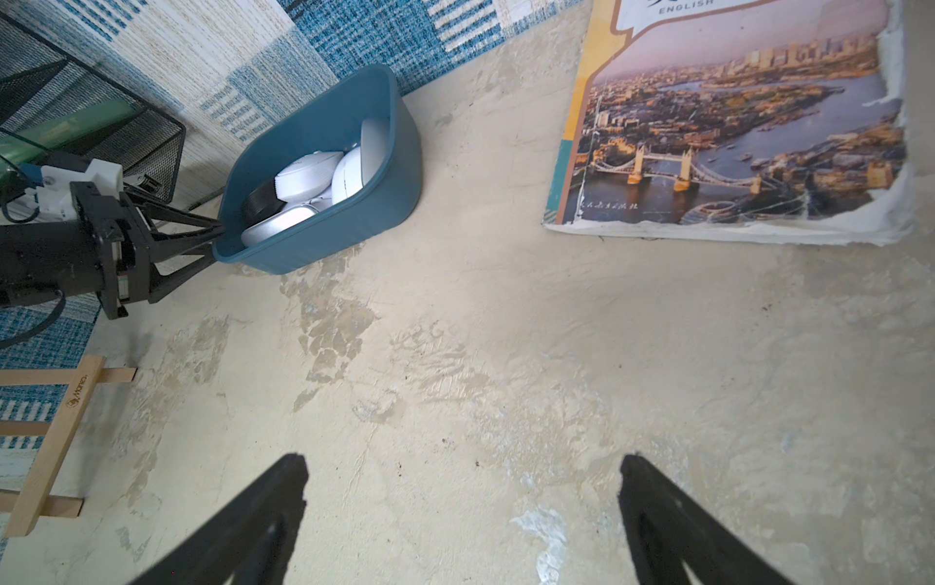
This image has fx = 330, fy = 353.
Find a teal storage box and give the pixel.
(354, 223)
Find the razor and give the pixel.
I don't see any razor in this image.
How should I move — left/right, up/down — so the gripper aims at the English textbook near (733, 126)? Use a full sentence.
To aim the arm at the English textbook near (733, 126), jog it 6.9 inches right and 3.2 inches up.
